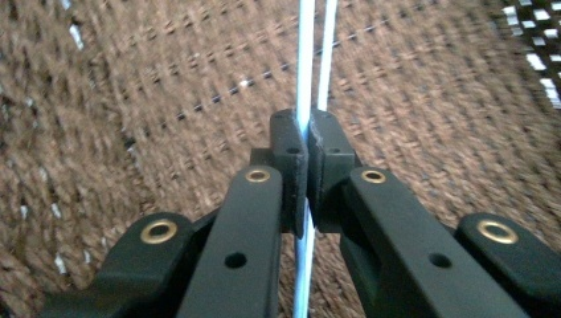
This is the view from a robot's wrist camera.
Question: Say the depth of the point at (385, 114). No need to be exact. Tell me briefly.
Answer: 7 in.

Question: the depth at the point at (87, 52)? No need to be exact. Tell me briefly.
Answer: 6 in.

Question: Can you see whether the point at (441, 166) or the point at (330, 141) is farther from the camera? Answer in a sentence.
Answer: The point at (441, 166) is the farther one.

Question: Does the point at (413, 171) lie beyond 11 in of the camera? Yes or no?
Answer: No.

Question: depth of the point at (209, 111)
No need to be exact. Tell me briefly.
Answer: Approximately 6 in.

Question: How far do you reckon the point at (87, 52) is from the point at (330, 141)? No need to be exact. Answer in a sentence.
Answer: I'd say 6 in.

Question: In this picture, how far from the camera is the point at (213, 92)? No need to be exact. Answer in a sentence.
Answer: The camera is 7 in from the point at (213, 92).

